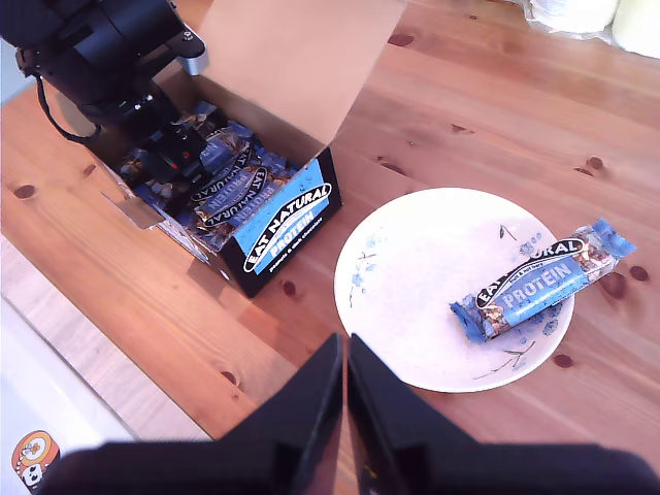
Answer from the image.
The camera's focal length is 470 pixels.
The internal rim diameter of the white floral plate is 17.8 centimeters.
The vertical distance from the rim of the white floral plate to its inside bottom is 3.1 centimeters.
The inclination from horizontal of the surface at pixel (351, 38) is 32 degrees.
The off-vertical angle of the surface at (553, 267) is 69 degrees.
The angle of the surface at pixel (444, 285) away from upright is 89 degrees.
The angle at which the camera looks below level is 55 degrees.
